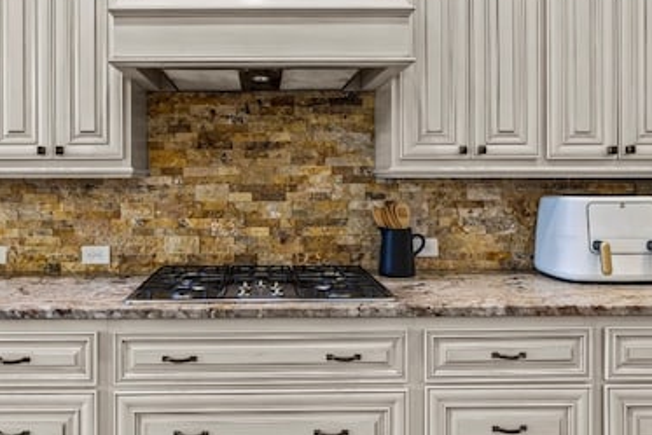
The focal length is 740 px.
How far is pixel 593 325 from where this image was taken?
2.57 metres

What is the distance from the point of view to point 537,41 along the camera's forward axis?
2899 mm

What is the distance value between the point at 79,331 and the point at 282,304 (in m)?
0.67

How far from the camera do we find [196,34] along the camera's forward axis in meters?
2.46

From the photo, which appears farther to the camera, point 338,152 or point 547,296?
point 338,152

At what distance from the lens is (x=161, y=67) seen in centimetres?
248

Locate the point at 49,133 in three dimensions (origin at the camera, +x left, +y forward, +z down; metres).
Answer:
(1.05, 2.74, -0.32)

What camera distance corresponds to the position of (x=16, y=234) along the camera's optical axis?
312 cm

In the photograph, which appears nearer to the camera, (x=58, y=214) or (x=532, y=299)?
(x=532, y=299)

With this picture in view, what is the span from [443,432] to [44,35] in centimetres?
202

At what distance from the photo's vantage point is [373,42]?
2.53m

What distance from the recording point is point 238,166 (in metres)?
3.21

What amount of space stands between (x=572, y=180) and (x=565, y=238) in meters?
0.46

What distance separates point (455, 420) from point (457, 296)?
417 mm

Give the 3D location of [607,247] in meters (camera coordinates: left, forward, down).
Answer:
(-1.04, 2.88, 0.11)

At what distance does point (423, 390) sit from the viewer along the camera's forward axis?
8.30 ft

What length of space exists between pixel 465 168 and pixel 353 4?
80cm

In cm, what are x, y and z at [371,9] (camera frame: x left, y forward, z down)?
(-15, 250, -70)

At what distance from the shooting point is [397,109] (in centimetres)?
287

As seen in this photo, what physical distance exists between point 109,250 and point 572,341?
186cm
